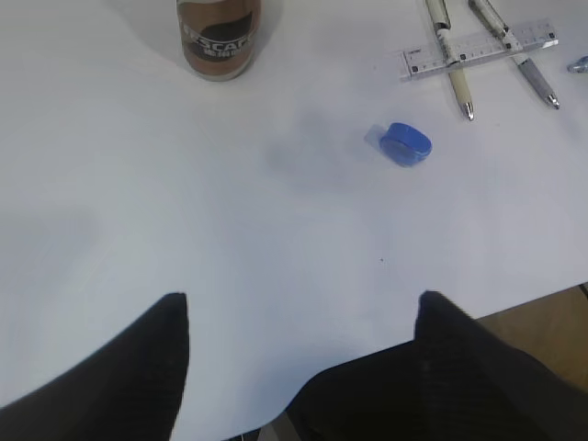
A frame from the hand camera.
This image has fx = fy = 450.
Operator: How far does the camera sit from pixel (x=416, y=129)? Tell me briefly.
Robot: That's 40.7 cm.
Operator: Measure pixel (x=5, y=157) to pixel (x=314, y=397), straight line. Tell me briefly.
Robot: It's about 29.8 cm.
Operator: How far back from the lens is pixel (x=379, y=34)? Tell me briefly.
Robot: I'd estimate 41.6 cm.
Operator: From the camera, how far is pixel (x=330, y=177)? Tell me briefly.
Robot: Around 38.6 cm.
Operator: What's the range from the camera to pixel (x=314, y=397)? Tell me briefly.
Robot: About 35.3 cm from the camera.
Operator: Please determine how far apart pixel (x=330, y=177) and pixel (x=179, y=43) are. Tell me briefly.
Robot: Somewhere around 17.0 cm.
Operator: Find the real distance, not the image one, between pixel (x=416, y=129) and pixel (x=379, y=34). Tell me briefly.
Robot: Straight line: 9.4 cm.
